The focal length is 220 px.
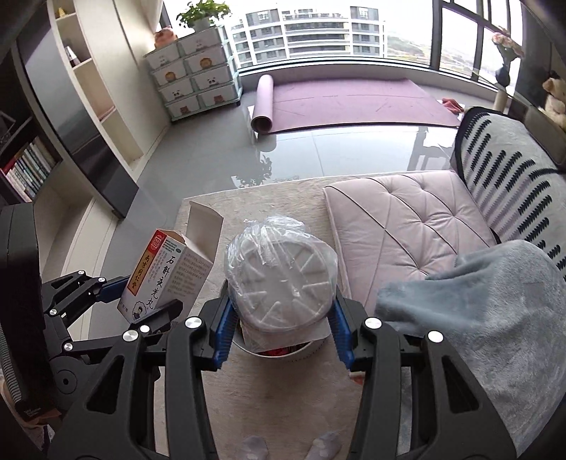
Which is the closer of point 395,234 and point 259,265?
point 259,265

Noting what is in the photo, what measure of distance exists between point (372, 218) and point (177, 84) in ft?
5.815

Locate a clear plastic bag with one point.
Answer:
(281, 280)

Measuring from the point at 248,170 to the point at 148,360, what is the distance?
108.3 cm

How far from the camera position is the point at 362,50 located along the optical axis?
1.608 meters

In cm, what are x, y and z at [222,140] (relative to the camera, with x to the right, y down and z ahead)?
(-39.0, -56.8, 130.6)

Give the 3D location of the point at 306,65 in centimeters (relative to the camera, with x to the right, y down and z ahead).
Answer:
(22.5, -150.7, 160.5)

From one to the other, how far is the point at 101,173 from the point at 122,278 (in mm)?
1162

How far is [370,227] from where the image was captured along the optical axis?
647mm

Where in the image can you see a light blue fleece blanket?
(478, 326)

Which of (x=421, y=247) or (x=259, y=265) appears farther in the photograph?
(x=421, y=247)

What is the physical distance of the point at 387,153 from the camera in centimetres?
99.2

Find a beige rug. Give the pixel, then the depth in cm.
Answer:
(283, 400), 48.5 cm

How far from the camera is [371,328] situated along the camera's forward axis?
0.236ft

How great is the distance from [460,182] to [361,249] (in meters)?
0.601

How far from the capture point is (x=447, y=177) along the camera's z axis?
71.9cm

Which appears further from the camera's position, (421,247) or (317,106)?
(317,106)

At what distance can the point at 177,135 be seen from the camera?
1511 mm

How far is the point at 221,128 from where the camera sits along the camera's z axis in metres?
1.408

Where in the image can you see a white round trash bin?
(283, 350)

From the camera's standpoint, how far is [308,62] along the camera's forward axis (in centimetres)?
165.4
